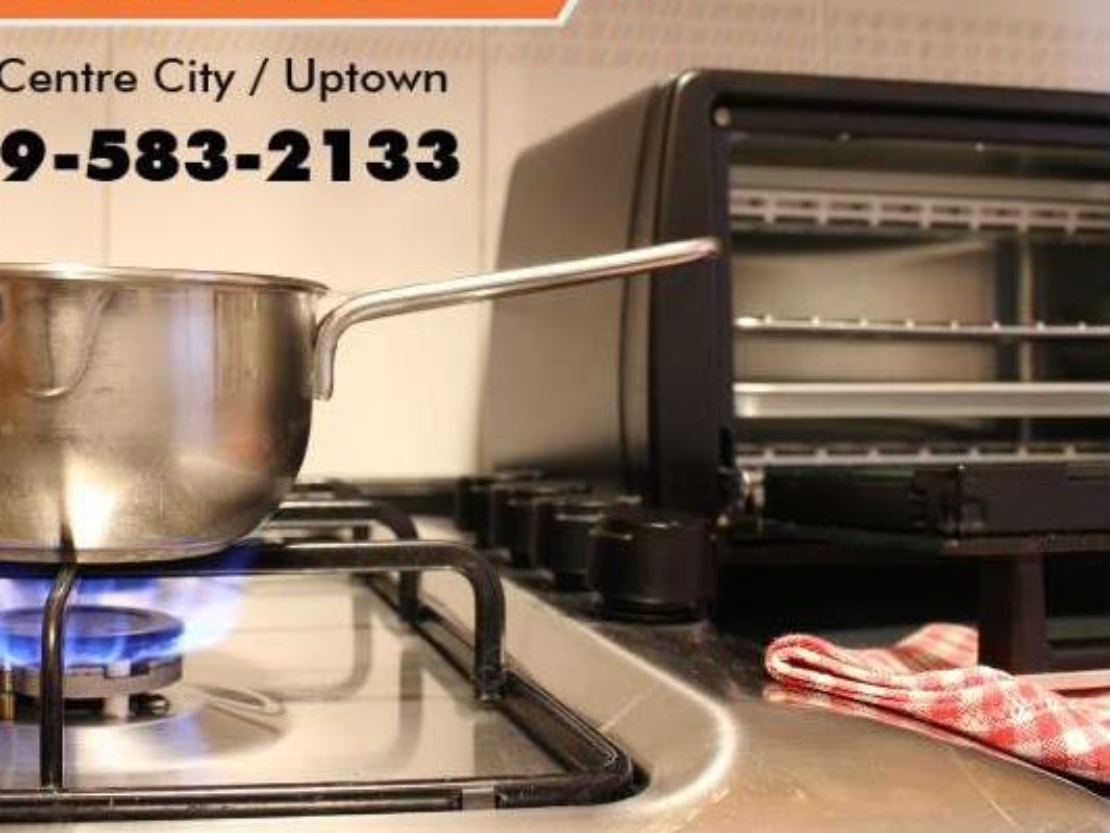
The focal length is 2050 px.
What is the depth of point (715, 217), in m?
0.85
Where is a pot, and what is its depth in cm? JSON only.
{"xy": [101, 396], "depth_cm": 62.8}
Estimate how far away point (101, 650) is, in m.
0.67
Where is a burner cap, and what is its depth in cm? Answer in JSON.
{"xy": [78, 636], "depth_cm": 67.2}
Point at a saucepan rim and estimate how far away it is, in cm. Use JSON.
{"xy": [65, 273], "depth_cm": 62.6}
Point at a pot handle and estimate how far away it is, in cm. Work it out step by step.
Position in the image: (488, 290)
Edges: (317, 336), (713, 240)
Span in the image = sqrt((713 - 317)^2 + (336 - 240)^2) = 407 px
Physical span: about 13.8 cm
Distance from the camera = focal length * physical span / span in the image = 2050 * 13.8 / 407 = 69.5 cm
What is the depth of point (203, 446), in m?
0.64
